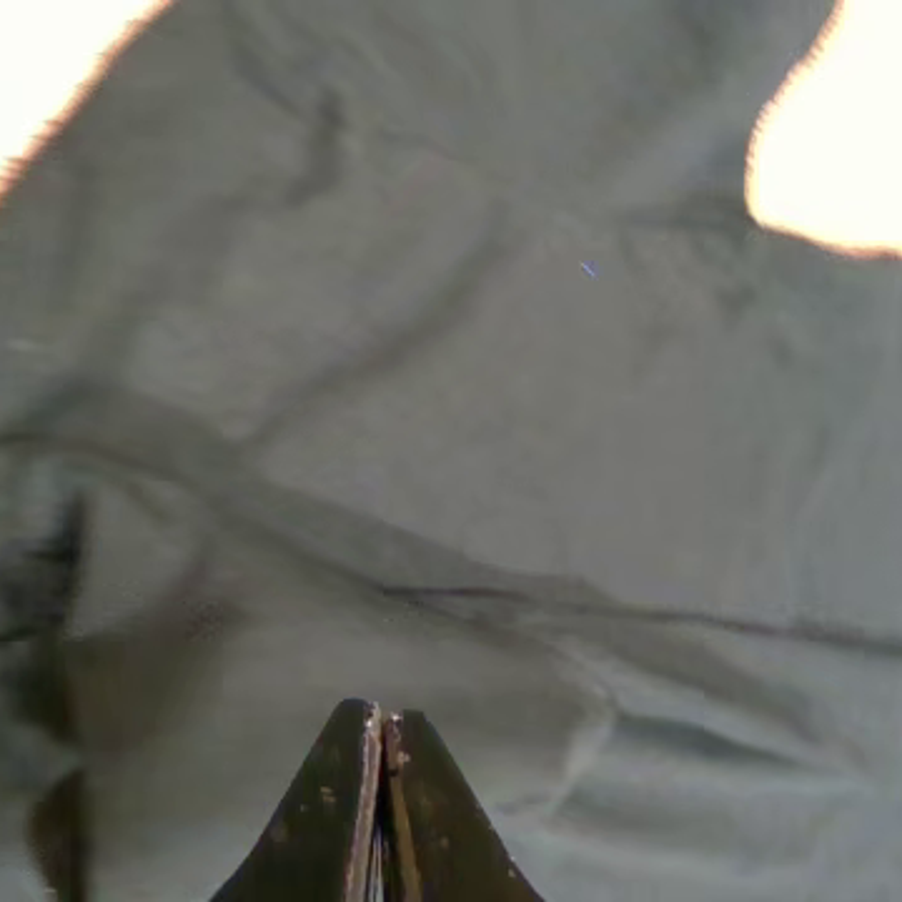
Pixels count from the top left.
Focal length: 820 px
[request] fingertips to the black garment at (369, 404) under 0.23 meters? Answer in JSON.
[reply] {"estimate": true}
